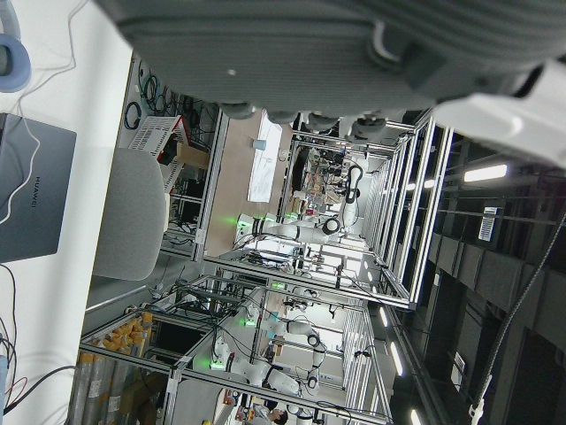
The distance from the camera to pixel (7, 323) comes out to 93.0 cm.
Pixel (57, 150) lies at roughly 94.3 cm from the camera.
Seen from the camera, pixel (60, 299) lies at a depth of 101.1 cm.
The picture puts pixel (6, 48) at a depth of 78.3 cm.
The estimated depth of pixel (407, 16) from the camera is 7.9 cm.
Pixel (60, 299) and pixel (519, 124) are 112.1 cm apart.
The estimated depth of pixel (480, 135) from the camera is 11.4 cm.
